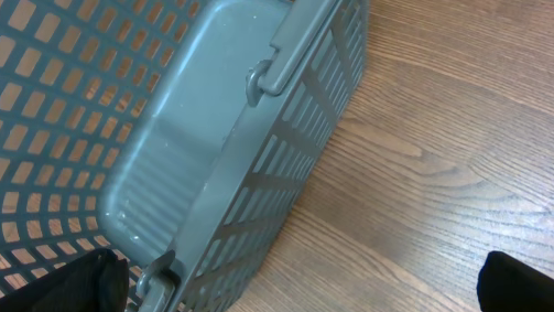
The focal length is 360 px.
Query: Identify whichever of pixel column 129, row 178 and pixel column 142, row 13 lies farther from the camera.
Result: pixel column 129, row 178
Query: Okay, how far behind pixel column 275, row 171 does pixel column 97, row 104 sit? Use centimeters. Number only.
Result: 15.4
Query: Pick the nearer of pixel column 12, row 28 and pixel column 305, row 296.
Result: pixel column 12, row 28
